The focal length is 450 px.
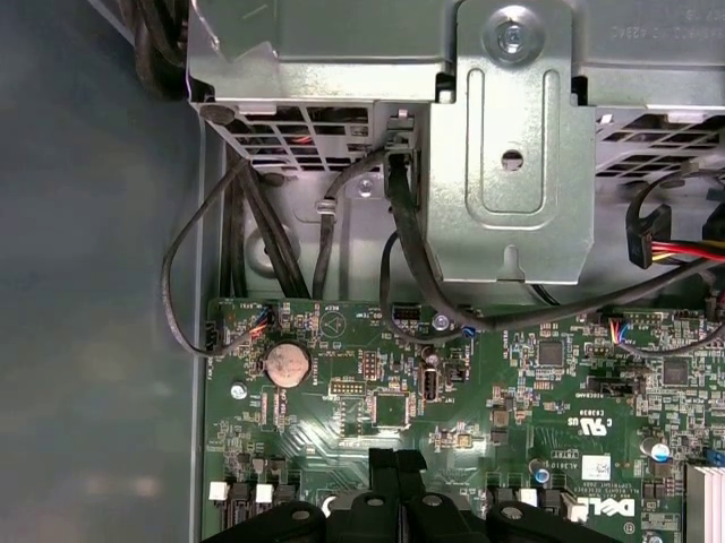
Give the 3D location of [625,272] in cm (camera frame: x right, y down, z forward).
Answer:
(13.1, -0.3, 22.2)

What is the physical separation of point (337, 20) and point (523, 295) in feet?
0.498

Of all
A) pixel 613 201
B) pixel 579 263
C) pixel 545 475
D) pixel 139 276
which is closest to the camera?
pixel 579 263

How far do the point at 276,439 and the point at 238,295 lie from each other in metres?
0.073

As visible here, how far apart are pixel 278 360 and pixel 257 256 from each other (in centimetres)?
5.6

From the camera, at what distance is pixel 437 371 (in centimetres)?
21.0

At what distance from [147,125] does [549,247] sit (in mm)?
142

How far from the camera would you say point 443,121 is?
0.428ft

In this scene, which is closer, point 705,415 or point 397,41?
point 397,41

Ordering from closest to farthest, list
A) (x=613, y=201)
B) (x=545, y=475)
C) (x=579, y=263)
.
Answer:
(x=579, y=263) < (x=545, y=475) < (x=613, y=201)

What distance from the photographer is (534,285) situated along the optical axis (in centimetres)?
21.4

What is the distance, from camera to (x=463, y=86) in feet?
0.428

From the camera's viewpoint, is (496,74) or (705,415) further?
(705,415)

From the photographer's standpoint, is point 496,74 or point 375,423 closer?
point 496,74

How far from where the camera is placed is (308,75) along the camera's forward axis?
0.439ft

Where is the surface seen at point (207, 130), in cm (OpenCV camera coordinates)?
(-7.2, -6.9, 20.8)

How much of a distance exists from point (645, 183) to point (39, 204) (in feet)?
0.808

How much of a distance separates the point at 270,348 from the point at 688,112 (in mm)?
179

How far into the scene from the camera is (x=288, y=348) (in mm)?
206

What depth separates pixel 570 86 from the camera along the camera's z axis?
0.135 meters

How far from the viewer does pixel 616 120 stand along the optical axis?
0.141m

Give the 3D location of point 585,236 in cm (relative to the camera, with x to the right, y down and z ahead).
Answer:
(6.4, -1.2, 12.9)

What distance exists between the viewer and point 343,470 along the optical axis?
211 mm
